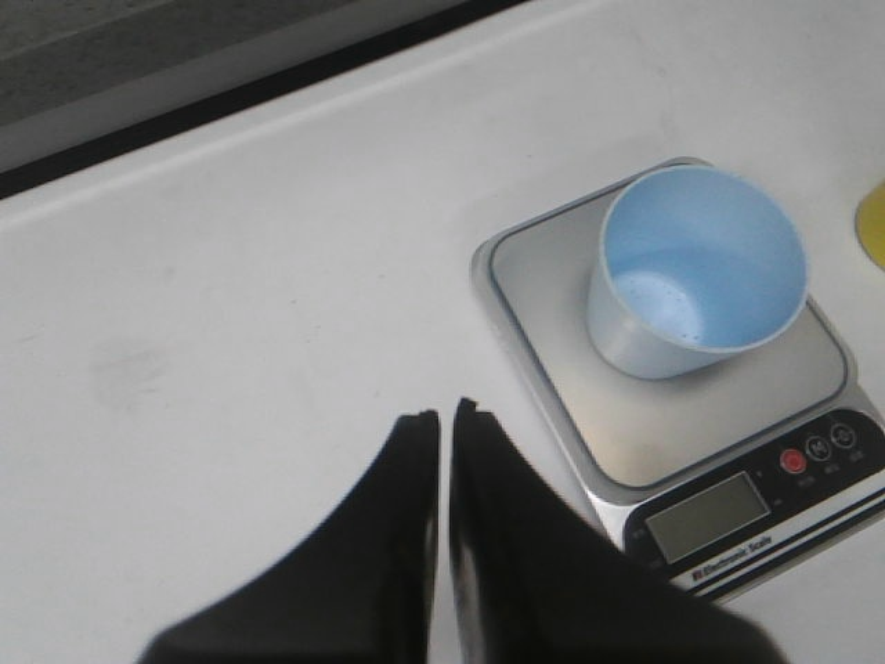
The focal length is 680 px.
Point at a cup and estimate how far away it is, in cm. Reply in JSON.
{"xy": [699, 280], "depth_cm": 30.8}
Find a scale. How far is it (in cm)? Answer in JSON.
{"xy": [721, 471], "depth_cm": 31.9}
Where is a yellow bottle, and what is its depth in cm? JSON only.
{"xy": [864, 217], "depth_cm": 37.7}
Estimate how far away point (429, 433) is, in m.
0.111
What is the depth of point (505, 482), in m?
0.090
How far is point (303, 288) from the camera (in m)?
0.374
